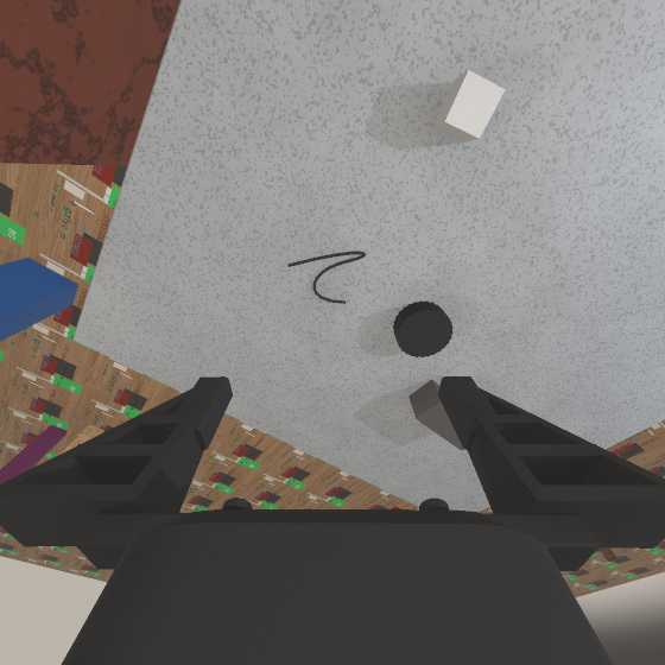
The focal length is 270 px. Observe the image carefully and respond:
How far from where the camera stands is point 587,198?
237mm

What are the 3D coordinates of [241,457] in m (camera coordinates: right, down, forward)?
(-0.614, 0.847, 1.849)

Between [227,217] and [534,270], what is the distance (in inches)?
11.75

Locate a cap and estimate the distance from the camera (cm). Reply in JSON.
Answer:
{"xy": [422, 329], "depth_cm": 28.0}

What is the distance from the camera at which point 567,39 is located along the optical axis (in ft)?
0.616

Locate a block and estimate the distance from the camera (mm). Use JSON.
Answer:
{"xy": [468, 107], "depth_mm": 185}

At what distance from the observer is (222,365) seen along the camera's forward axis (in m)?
0.335

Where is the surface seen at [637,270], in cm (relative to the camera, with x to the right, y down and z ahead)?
(29.8, -6.1, 26.8)

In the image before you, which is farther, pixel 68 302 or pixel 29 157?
pixel 68 302

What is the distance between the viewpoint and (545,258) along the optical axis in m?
0.263

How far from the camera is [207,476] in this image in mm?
1966

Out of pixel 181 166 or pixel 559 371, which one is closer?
pixel 181 166

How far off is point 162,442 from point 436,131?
0.877 feet

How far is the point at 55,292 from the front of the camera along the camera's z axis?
1134 millimetres

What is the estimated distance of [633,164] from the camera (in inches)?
8.80

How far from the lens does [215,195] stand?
0.240 metres

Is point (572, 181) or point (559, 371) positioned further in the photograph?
point (559, 371)

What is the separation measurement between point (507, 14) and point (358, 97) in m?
0.106

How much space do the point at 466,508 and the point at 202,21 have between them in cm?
69.1
